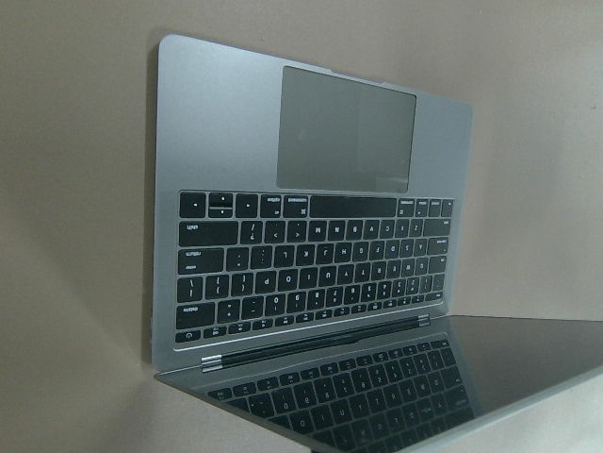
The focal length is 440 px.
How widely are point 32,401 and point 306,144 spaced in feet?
0.784

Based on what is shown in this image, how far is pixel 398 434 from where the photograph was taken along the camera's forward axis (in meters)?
0.147

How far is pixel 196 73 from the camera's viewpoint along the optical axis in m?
0.272

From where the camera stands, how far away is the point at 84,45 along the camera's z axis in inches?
9.48

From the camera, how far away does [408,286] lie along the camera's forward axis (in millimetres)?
411

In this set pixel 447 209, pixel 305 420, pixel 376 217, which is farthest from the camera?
pixel 447 209

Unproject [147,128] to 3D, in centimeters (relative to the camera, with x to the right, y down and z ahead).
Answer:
(-9.3, -6.1, 26.5)

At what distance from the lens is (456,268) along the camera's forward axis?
46.4cm

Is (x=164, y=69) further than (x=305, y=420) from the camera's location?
Yes

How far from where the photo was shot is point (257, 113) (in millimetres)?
299

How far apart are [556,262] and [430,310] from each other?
0.266 meters

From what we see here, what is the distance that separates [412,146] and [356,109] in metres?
0.071

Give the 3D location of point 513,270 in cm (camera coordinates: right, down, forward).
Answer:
(25.7, 5.0, 53.1)

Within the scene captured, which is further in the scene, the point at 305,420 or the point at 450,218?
the point at 450,218

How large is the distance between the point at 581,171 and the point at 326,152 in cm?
44.1

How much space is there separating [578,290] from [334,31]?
1.785 ft

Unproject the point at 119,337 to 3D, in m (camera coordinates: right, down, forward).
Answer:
(-0.115, 0.068, 0.275)

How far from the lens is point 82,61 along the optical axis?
0.241 meters

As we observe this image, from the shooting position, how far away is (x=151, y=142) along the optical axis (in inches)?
10.53

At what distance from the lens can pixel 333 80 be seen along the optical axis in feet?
1.082

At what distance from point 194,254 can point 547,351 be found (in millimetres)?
226

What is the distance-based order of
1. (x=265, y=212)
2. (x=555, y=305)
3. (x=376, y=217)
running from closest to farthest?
(x=265, y=212), (x=376, y=217), (x=555, y=305)

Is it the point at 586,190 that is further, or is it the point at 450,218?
the point at 586,190
